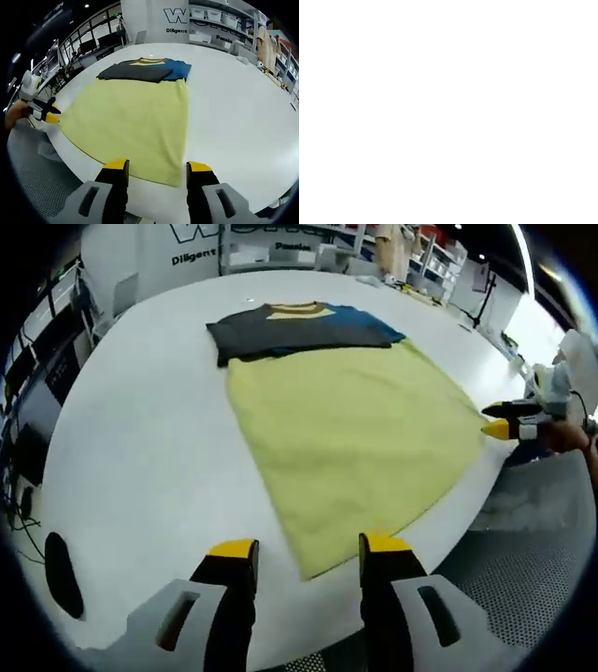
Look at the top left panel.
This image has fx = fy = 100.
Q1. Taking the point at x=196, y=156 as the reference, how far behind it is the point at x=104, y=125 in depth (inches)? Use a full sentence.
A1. Along the optical axis, the point at x=104, y=125 is offset behind the point at x=196, y=156 by 2.0 inches.

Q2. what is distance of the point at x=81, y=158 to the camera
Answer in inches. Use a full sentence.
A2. The camera depth at the point at x=81, y=158 is 5.1 inches.

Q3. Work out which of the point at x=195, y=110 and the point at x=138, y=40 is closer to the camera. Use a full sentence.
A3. Measured from the camera, the closer of the point at x=195, y=110 and the point at x=138, y=40 is the point at x=195, y=110.

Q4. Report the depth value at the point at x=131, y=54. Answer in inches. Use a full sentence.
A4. The camera sees the point at x=131, y=54 at a depth of 22.3 inches.

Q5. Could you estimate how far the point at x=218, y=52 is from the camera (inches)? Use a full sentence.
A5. In this image, the depth of the point at x=218, y=52 is roughly 23.6 inches.

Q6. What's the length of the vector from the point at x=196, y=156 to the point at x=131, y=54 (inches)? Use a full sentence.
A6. The direct distance between the point at x=196, y=156 and the point at x=131, y=54 works out to 27.4 inches.

